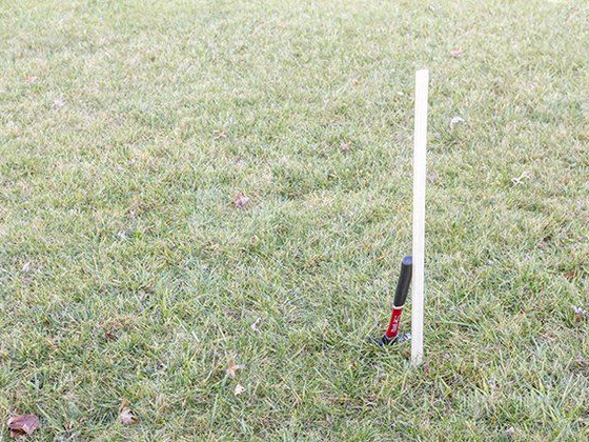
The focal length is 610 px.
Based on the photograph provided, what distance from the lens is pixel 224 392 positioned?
2.59 m

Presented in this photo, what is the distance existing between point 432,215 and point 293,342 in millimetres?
1257

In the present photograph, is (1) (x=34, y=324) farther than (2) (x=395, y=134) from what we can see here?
No

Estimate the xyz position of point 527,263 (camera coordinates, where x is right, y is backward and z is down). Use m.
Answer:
(1.19, -3.09, 0.22)

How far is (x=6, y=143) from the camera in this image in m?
4.57

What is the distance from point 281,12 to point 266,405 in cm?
570

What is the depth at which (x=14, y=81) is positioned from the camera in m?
5.68

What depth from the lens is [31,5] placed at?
306 inches

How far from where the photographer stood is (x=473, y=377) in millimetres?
2551

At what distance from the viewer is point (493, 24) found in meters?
6.42

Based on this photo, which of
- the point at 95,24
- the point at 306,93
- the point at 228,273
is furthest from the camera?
the point at 95,24

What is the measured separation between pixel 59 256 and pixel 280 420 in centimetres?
166

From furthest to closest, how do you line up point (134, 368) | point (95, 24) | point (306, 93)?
point (95, 24), point (306, 93), point (134, 368)

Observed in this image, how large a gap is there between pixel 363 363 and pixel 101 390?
1.12m

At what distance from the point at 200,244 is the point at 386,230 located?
1.06 metres

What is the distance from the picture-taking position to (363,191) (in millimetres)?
3850

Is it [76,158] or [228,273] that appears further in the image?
[76,158]

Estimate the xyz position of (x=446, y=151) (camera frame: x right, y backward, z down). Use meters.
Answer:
(1.07, -4.27, -0.49)

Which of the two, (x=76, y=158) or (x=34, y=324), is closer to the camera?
(x=34, y=324)

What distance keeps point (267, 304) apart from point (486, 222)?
4.47 ft

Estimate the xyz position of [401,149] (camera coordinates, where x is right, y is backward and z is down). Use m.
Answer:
(0.75, -4.30, -0.50)

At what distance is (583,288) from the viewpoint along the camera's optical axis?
9.56 ft

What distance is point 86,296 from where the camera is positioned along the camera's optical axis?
3.09 m
